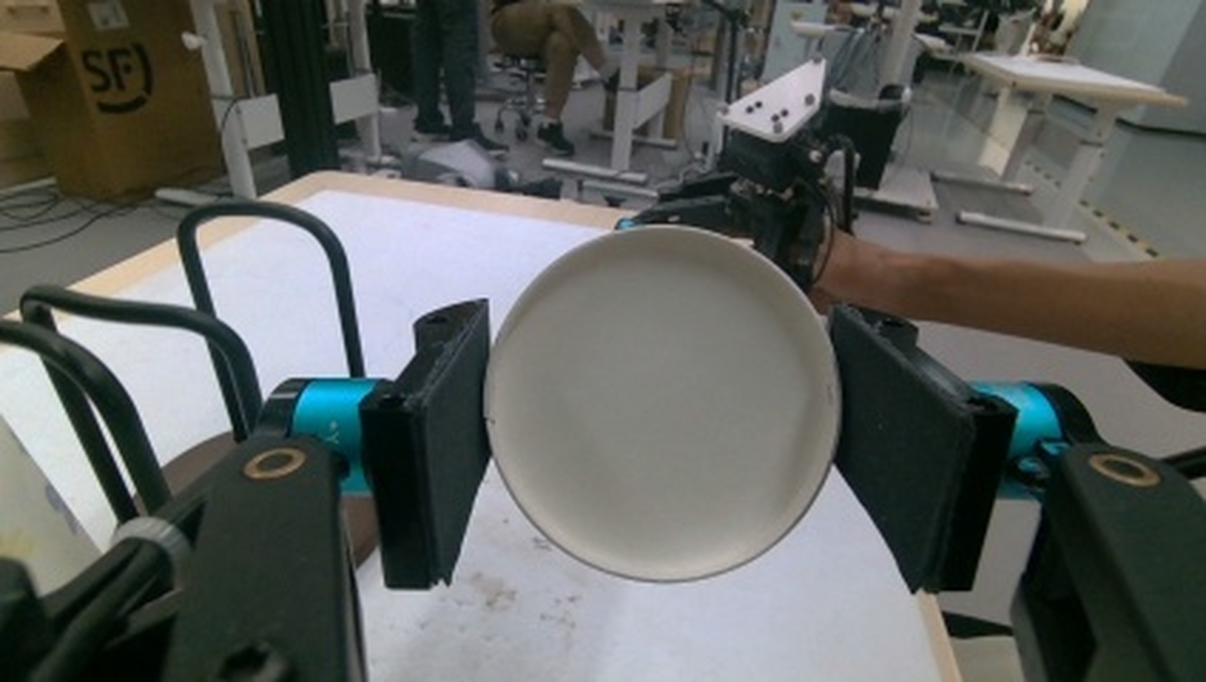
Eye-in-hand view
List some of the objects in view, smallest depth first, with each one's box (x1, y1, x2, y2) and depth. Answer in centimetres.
white desk: [0, 173, 956, 682], 25.9 cm
brown cardboard box: [0, 0, 222, 202], 199.2 cm
white desk: [936, 54, 1186, 242], 262.4 cm
white desk: [543, 0, 677, 185], 278.8 cm
office chair: [495, 54, 543, 142], 324.1 cm
brown cardboard box: [603, 65, 691, 139], 329.3 cm

